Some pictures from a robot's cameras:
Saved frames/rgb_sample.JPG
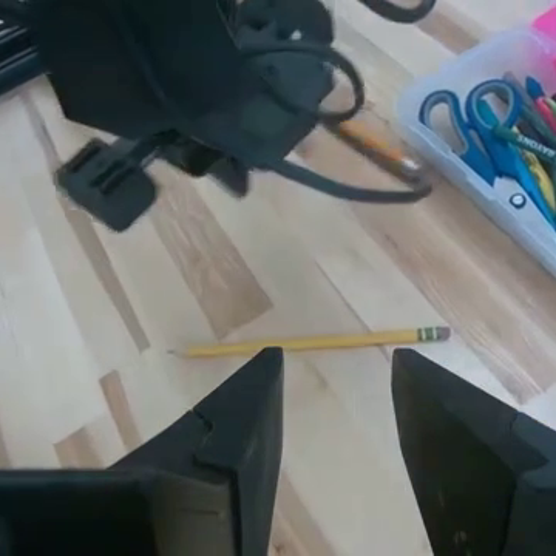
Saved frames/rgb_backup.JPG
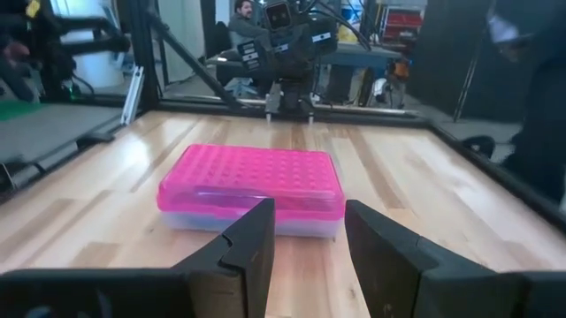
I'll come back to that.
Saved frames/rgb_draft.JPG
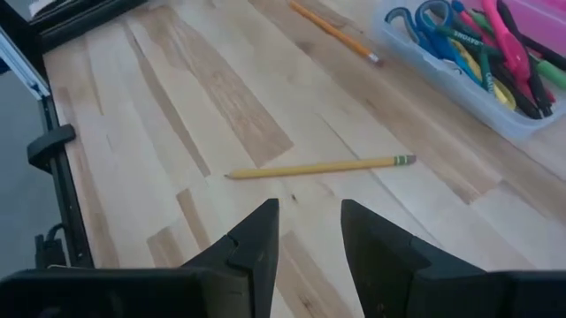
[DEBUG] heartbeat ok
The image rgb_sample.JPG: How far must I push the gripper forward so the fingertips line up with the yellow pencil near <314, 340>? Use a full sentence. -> The forward distance from the fingertips along the gripper's pointing direction to the yellow pencil near <314, 340> is 21.0 cm.
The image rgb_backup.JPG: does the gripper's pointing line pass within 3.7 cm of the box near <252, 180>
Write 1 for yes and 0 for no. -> 0
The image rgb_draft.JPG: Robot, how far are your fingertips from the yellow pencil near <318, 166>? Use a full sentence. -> From the end effector fingertips to the yellow pencil near <318, 166> it is 18.2 cm.
